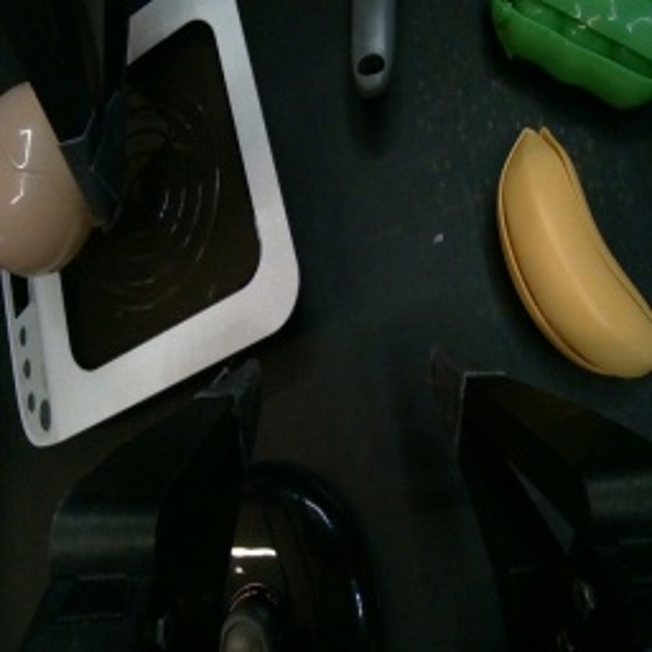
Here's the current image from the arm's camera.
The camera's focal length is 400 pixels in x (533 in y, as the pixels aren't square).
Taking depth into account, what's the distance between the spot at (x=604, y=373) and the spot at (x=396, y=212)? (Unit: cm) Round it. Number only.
10
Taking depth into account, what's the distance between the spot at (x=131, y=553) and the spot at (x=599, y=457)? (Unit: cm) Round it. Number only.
9
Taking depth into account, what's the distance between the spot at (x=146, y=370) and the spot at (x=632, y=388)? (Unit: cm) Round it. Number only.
22
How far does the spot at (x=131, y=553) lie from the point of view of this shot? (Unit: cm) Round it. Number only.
7
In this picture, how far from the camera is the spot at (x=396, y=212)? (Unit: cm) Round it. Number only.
20
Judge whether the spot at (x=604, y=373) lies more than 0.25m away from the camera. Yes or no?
no
